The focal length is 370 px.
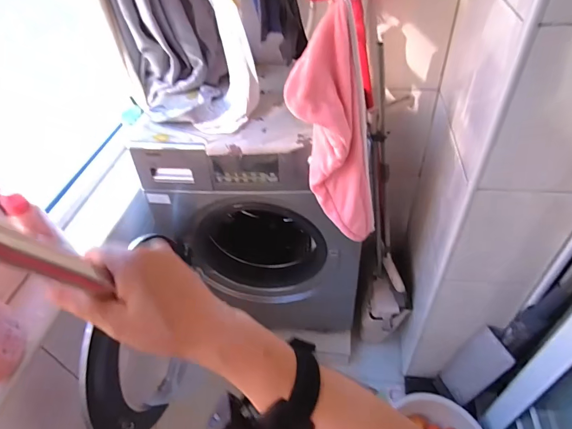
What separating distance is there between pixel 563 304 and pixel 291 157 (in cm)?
68.9

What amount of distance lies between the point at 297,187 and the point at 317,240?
240 mm

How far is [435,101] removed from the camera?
3.400 ft

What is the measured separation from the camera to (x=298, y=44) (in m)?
0.713

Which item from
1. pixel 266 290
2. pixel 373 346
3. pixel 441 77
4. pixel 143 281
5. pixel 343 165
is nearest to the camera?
pixel 143 281

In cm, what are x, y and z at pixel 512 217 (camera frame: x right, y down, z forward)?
(54.3, 0.8, 90.1)

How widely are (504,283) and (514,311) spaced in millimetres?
75

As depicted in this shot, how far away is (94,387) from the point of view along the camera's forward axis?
72.0 centimetres

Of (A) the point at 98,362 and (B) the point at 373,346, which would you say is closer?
(A) the point at 98,362

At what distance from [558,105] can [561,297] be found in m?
0.423

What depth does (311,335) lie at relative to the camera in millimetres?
1410

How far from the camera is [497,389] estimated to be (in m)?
1.131

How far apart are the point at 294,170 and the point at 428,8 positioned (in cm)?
50.9

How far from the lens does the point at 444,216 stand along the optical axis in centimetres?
92.4

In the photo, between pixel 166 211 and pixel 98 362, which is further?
pixel 166 211

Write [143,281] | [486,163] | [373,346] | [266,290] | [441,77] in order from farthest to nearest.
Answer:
1. [373,346]
2. [266,290]
3. [441,77]
4. [486,163]
5. [143,281]

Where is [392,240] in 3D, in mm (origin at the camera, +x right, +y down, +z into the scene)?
(412, 100, 1447)

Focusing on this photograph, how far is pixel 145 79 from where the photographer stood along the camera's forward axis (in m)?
1.081

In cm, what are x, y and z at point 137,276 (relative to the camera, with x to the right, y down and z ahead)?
(-10.2, 4.2, 25.3)

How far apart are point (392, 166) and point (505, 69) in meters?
0.742

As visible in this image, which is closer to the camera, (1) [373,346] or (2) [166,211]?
(2) [166,211]

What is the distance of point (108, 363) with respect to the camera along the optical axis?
743mm

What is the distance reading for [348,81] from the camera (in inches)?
27.85
